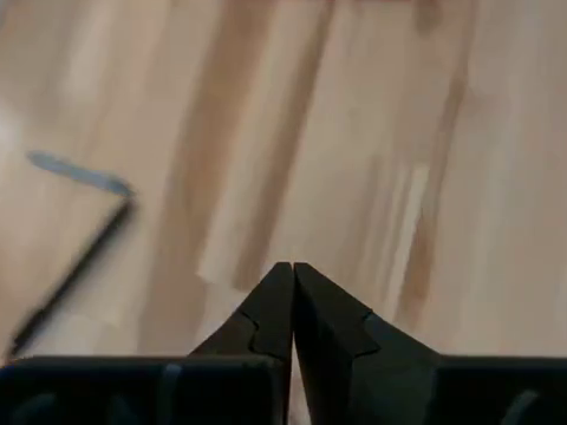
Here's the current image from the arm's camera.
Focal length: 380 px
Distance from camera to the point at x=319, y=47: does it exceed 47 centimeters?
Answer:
No
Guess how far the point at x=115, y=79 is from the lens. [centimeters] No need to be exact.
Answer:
Around 30 centimeters
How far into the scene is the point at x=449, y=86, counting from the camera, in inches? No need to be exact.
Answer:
Around 11 inches
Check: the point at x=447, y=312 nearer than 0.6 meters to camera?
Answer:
Yes
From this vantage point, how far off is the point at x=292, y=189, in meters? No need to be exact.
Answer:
Around 0.27 meters
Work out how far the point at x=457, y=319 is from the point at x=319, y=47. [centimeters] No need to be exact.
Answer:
Around 21 centimeters
